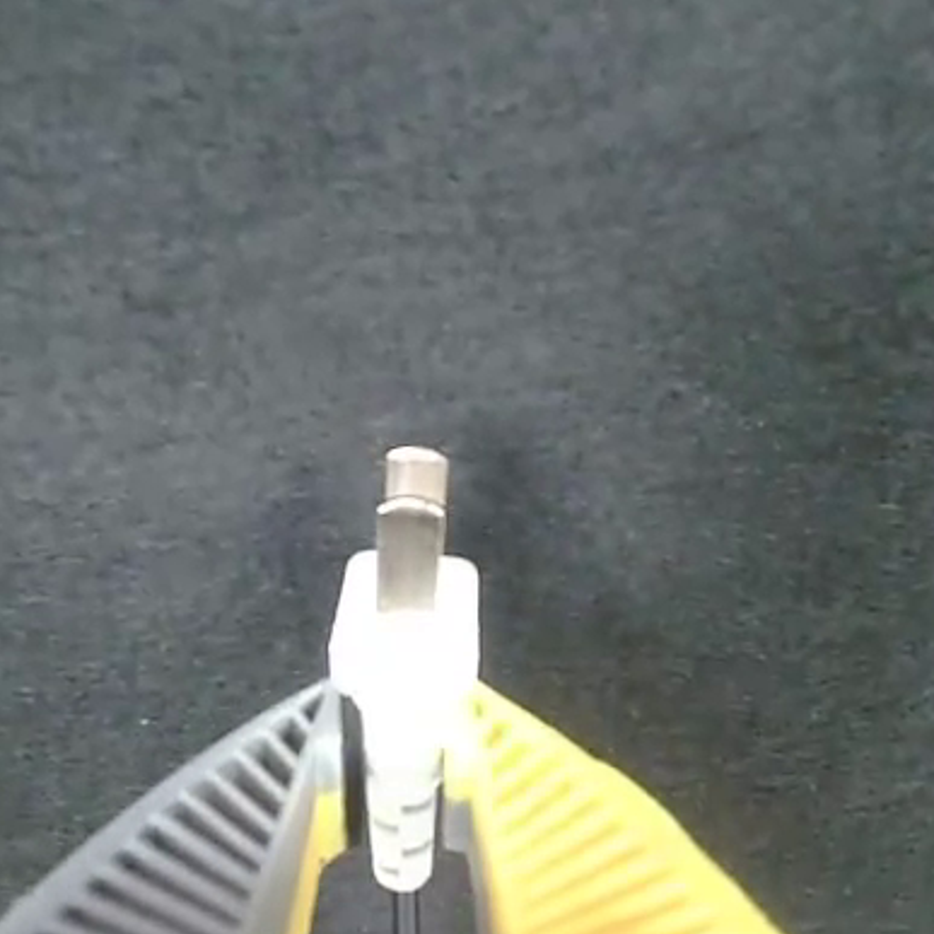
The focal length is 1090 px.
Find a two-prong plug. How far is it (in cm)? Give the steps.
Position in the image: (401, 640)
Endpoints: (329, 655), (471, 683)
Size in the image = √((471 - 329)² + (683 - 655)²) = 145 px
Physical size ≈ 1.6 cm
Distance from the camera = focal length × physical size / size in the image = 1090 × 1.6 / 145 = 12.0 cm
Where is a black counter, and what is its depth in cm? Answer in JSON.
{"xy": [841, 339], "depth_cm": 13.4}
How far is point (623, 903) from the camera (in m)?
0.092
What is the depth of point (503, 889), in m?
0.096
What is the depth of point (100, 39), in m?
0.118
